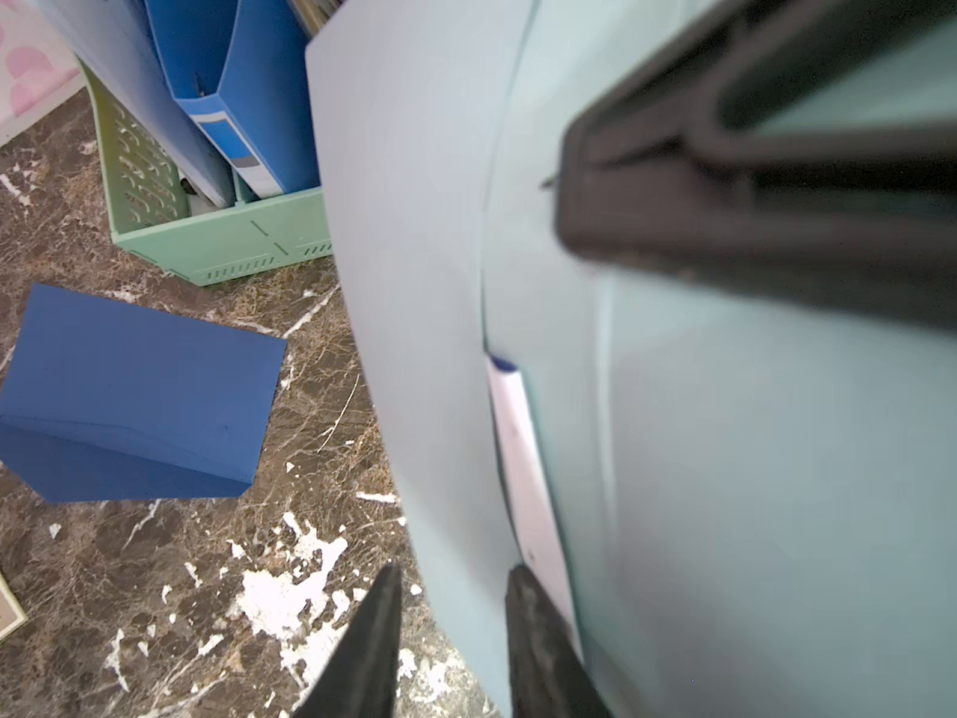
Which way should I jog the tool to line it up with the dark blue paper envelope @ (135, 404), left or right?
Left.
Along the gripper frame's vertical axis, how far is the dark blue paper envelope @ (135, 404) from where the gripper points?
Down by 3.6 in.
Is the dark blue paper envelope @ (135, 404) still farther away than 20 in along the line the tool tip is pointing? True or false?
False.
